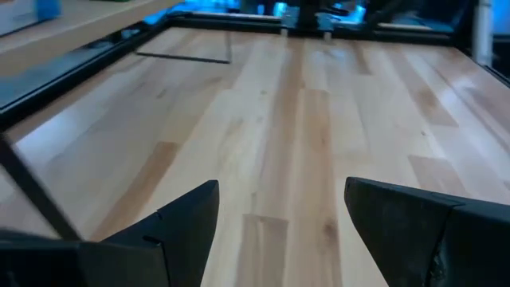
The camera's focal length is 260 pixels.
In the gripper's camera frame: up or down to point at the box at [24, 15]?
Up.

Tell me the along-axis distance from the gripper's tips to the box.
Around 7.8 cm.

What's the sideways correction so the jaws line up with the box?
15.4 cm left.

